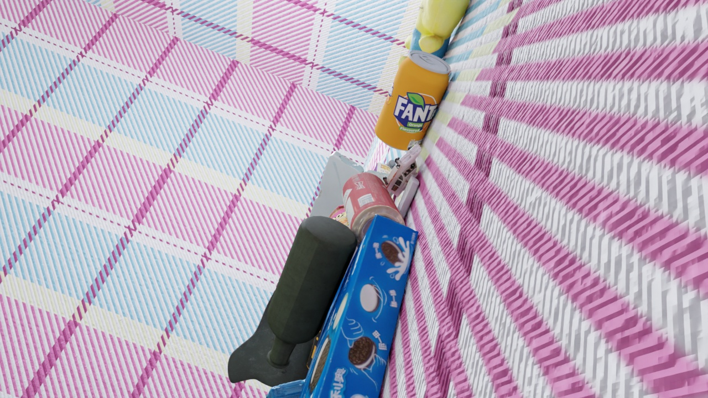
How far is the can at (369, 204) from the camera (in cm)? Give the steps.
Opposite edges: (344, 183), (364, 235)
Actual size ≈ 7.5 cm
Size in the image = √((364 − 344)² + (235 − 183)²) = 56 px
Focal length ≈ 510 px
Depth = focal length × actual size / size in the image = 510 × 7.5 / 56 = 68.3 cm
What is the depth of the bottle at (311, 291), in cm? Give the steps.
Opposite edges: (335, 220), (272, 365)
Actual size ≈ 19.5 cm
Size in the image = √((335 − 272)² + (365 − 220)²) = 158 px
Depth = focal length × actual size / size in the image = 510 × 19.5 / 158 = 62.9 cm
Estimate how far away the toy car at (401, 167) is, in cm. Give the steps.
Opposite edges: (420, 146), (387, 191)
Actual size ≈ 7.9 cm
Size in the image = √((420 − 387)² + (191 − 146)²) = 56 px
Depth = focal length × actual size / size in the image = 510 × 7.9 / 56 = 71.9 cm
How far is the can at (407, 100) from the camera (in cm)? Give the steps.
Opposite edges: (432, 54), (395, 148)
Actual size ≈ 15.9 cm
Size in the image = √((432 − 395)² + (148 − 54)²) = 101 px
Depth = focal length × actual size / size in the image = 510 × 15.9 / 101 = 80.3 cm
